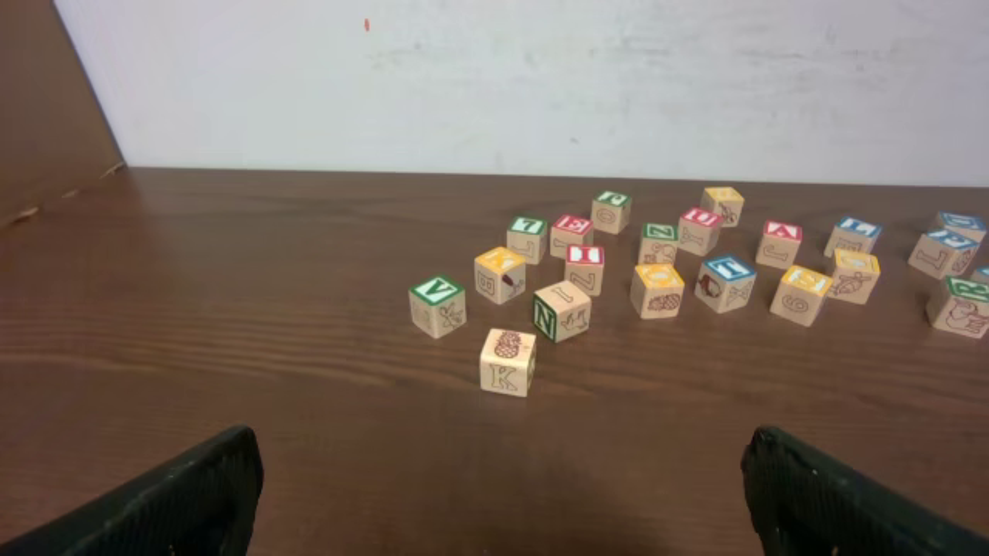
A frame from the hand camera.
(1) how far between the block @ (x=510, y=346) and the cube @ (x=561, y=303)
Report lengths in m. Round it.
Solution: about 0.06 m
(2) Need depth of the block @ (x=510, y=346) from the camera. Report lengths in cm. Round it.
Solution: about 32 cm
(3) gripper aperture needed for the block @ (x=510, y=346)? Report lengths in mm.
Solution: about 32 mm
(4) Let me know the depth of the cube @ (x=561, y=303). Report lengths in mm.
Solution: about 351 mm
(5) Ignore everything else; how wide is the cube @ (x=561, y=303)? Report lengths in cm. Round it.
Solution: about 4 cm
